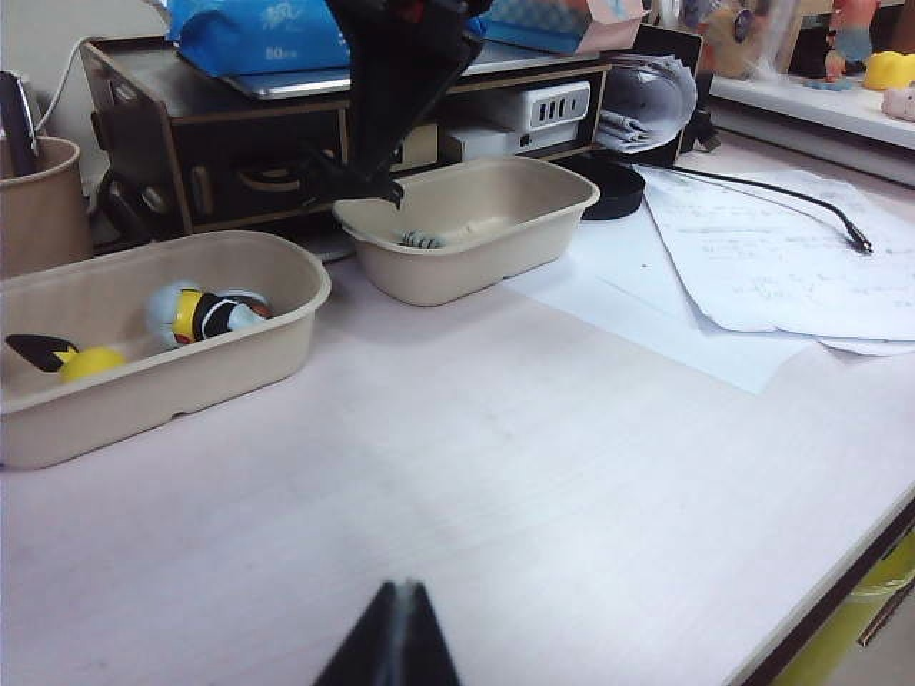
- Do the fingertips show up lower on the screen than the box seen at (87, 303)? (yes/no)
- Yes.
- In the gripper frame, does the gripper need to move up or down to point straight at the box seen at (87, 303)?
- It's down in the gripper's frame.
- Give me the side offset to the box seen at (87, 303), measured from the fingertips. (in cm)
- 20.0 centimetres to the left, roughly.
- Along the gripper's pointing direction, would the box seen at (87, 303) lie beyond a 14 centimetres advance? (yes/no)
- Yes.
